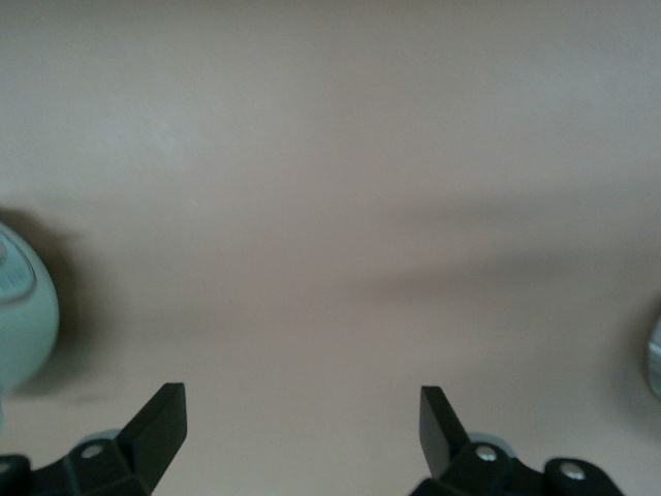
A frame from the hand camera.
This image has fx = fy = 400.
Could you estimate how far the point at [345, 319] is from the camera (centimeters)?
The point at [345, 319] lies at roughly 50.7 cm from the camera.
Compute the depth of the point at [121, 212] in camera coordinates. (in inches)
Looking through the camera, the point at [121, 212] is about 19.0 in away.
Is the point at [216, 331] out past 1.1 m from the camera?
No.
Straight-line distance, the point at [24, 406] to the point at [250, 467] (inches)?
The Euclidean distance from the point at [24, 406] to the point at [250, 467] measures 12.7 in.
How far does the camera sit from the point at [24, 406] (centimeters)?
The estimated depth of the point at [24, 406] from the camera is 54.5 cm.
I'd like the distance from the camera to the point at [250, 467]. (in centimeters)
The camera sees the point at [250, 467] at a depth of 55.8 cm.
